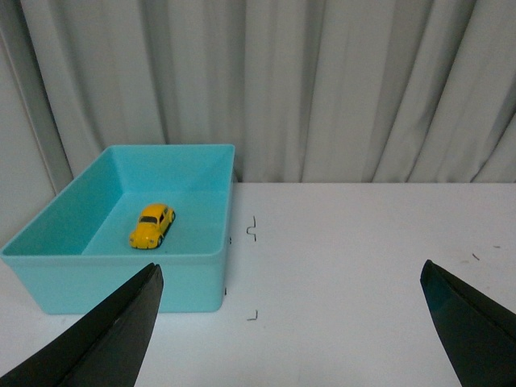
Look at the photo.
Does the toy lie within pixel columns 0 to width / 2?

Yes

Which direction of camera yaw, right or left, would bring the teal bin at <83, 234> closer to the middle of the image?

Left

